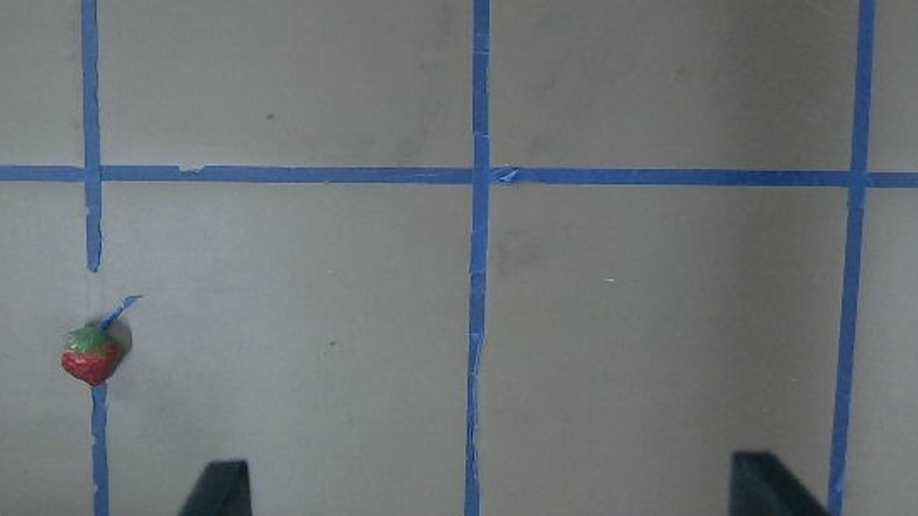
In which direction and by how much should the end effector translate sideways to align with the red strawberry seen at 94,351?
21.8 centimeters to the left

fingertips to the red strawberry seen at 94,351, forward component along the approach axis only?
31.1 centimeters

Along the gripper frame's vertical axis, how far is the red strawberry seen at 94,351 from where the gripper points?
7.2 centimeters down

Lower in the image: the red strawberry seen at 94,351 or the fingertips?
the fingertips

